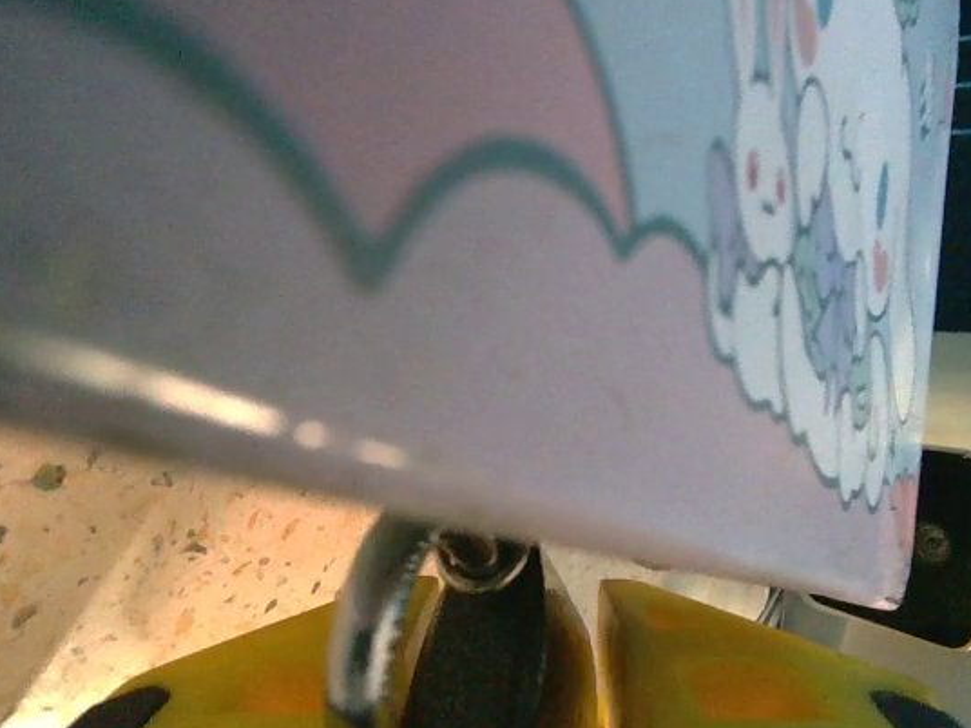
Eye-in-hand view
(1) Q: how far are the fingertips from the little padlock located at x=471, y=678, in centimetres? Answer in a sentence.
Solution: Measured at the fingertips, my distance to the little padlock located at x=471, y=678 is 2.1 cm.
